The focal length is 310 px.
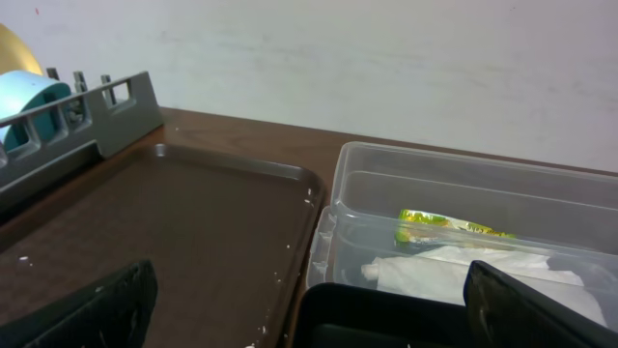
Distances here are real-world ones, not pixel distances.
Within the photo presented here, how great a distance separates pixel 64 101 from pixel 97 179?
0.342 ft

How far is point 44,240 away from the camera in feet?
1.041

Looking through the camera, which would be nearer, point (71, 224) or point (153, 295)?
point (153, 295)

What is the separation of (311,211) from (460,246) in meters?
0.170

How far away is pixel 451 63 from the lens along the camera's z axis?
0.528 meters

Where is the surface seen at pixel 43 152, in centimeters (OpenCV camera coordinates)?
(-31.7, -2.5, 37.4)

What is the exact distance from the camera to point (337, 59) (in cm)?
56.4

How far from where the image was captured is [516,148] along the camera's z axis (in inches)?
22.54

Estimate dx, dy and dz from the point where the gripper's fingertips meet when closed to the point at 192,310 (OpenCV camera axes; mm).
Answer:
(-95, 81, 167)

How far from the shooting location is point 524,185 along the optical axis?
327 millimetres

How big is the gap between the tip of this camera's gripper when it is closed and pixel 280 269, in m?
0.223

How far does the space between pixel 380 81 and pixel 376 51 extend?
0.053m

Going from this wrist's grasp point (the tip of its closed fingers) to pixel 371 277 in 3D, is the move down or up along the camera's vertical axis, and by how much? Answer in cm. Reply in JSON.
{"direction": "down", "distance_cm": 6.1}

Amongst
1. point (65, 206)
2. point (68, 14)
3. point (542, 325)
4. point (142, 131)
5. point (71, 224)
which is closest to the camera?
point (542, 325)

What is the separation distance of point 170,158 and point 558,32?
2.062ft

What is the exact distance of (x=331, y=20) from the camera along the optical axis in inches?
21.09

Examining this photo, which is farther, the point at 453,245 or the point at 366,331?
the point at 453,245

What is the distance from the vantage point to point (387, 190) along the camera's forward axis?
357 mm

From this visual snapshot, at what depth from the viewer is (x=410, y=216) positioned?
35.2 cm

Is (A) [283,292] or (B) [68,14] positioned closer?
(A) [283,292]

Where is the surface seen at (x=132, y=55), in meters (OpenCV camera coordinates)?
(-0.357, -0.240, 0.639)

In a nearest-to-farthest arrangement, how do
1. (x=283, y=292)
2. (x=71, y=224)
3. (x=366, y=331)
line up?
(x=366, y=331)
(x=283, y=292)
(x=71, y=224)

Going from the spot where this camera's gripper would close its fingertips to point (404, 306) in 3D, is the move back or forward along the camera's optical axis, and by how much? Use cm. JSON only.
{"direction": "forward", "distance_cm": 14.6}

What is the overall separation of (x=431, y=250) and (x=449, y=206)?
6.3 cm

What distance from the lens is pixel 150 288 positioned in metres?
0.096

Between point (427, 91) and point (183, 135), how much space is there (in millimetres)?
442

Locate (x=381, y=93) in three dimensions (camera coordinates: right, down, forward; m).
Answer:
(0.139, -0.145, 0.575)
